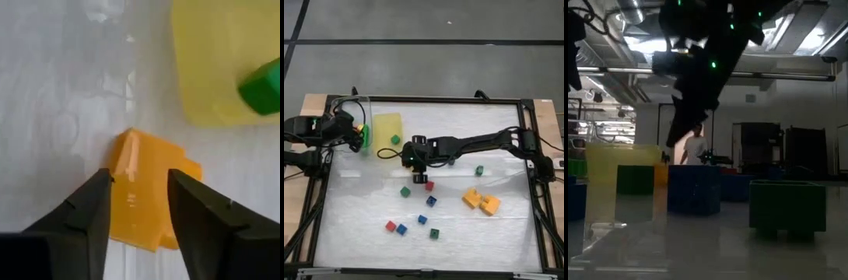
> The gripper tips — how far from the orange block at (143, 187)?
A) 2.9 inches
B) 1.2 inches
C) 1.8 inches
B) 1.2 inches
